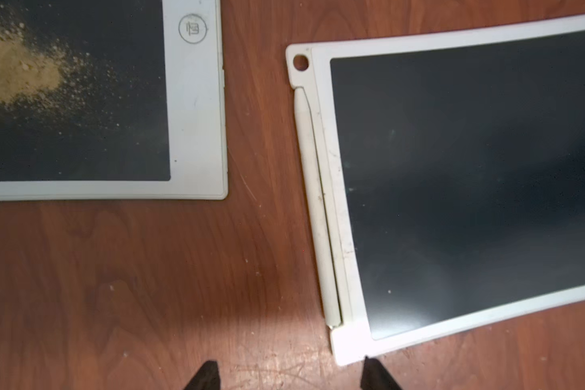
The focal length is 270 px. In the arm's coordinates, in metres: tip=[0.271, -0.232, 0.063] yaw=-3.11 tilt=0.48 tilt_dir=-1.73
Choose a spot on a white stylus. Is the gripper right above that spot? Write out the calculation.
White stylus: pixel (303, 120)
Going straight down, the gripper lands at: (284, 318)
Error right in the image ≈ 0.010 m
Error up in the image ≈ 0.098 m
Image right, in the arm's axes = (cos(yaw), sin(yaw)) = (cos(-3.11), sin(-3.11)) = (-1.000, -0.032)
Image up, in the arm's axes = (-sin(yaw), cos(yaw)) = (0.032, -1.000)
Move = error right × image right + error up × image up = 0.010 × (-1.000, -0.032) + 0.098 × (0.032, -1.000) = (-0.007, -0.098) m
New position = tip + move = (0.271, -0.232) + (-0.007, -0.098) = (0.264, -0.330) m
Length of the move = √((-0.007)² + (-0.098)²) = 0.098 m
Lined up (within 0.02 m)? 0.098 ≥ 0.02, so no
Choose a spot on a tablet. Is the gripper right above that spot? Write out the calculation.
Tablet: pixel (490, 148)
Going straight down, the gripper lands at: (284, 318)
Error right in the image ≈ 0.117 m
Error up in the image ≈ 0.086 m
Image right, in the arm's axes = (cos(yaw), sin(yaw)) = (cos(-3.11), sin(-3.11)) = (-1.000, -0.032)
Image up, in the arm's axes = (-sin(yaw), cos(yaw)) = (0.032, -1.000)
Move = error right × image right + error up × image up = 0.117 × (-1.000, -0.032) + 0.086 × (0.032, -1.000) = (-0.114, -0.090) m
New position = tip + move = (0.271, -0.232) + (-0.114, -0.090) = (0.157, -0.322) m
Length of the move = √((-0.114)² + (-0.090)²) = 0.145 m
Lined up (within 0.02 m)? 0.145 ≥ 0.02, so no
